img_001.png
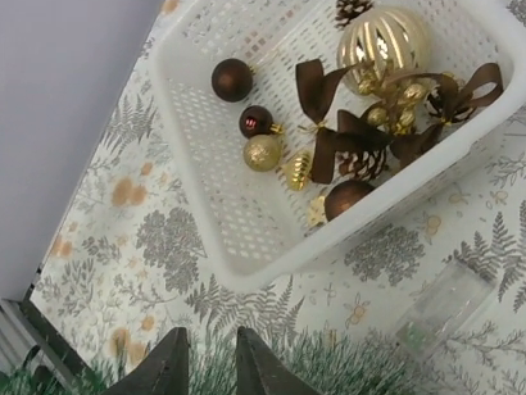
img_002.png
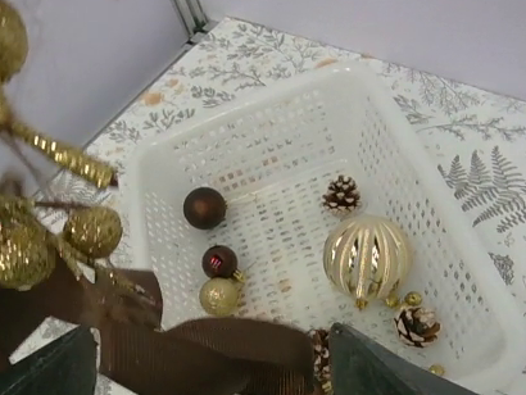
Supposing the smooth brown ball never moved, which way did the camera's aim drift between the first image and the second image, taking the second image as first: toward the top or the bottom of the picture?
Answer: the bottom
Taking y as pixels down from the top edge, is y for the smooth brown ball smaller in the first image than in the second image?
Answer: yes
